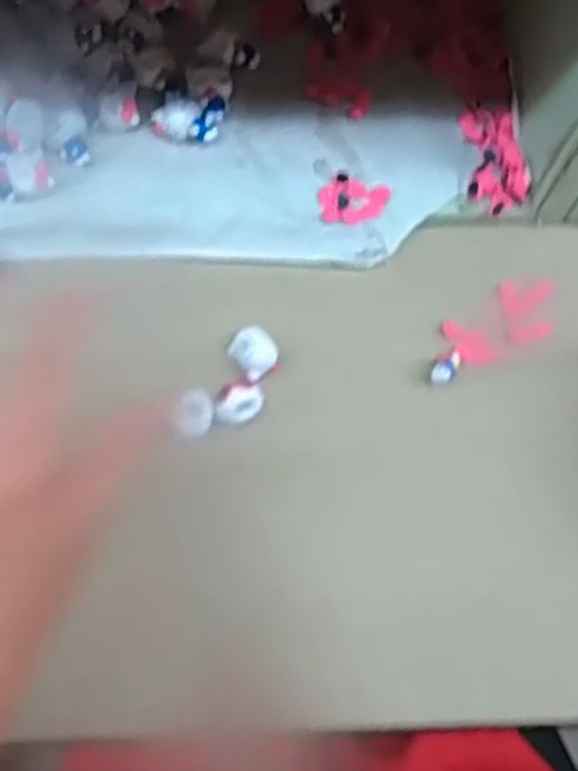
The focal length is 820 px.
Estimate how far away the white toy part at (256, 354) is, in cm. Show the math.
Opposite edges: (236, 332), (270, 373)
True size ~ 2.8 cm
Apparent size = sqrt((270 - 236)**2 + (373 - 332)**2) = 53 px
Distance from the camera = focal length * true size / apparent size = 820 * 2.8 / 53 = 43.3 cm
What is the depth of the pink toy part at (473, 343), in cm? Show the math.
Opposite edges: (445, 320), (488, 365)
True size ~ 3.4 cm
Apparent size = sqrt((488 - 445)**2 + (365 - 320)**2) = 62 px
Distance from the camera = focal length * true size / apparent size = 820 * 3.4 / 62 = 45.0 cm
